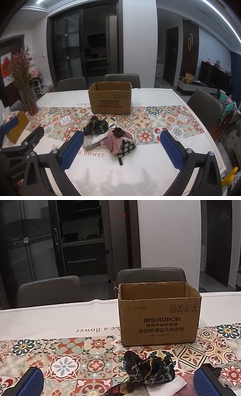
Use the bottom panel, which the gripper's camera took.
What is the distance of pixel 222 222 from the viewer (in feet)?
9.008

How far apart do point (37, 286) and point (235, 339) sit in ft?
3.064

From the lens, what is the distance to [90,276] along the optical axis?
3.663 meters

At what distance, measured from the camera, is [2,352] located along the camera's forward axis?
20.90 inches

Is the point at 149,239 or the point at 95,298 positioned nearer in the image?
the point at 149,239

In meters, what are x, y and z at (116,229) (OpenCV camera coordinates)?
(-0.041, -0.676, 1.714)

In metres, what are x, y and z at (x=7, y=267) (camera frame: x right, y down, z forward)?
(-1.223, -0.364, 1.707)

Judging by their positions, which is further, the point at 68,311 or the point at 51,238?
the point at 51,238

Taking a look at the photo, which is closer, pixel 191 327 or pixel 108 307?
pixel 191 327

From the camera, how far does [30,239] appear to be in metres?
1.605

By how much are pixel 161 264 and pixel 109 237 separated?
0.578m

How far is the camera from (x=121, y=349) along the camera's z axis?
533 millimetres

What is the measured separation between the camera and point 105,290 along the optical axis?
3.007 meters

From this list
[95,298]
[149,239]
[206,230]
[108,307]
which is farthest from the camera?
[206,230]

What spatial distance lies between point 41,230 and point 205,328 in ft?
5.405

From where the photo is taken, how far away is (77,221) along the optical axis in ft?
11.668

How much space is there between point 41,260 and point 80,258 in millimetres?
1866

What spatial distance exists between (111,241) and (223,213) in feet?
7.669

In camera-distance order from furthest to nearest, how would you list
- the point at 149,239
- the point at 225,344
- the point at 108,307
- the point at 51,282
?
the point at 149,239
the point at 51,282
the point at 108,307
the point at 225,344

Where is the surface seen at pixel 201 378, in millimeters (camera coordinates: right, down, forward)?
(50, 48, 95)

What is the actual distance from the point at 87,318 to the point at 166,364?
431 millimetres

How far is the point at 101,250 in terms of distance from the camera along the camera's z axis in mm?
3486

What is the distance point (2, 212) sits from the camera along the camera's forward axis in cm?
145.9
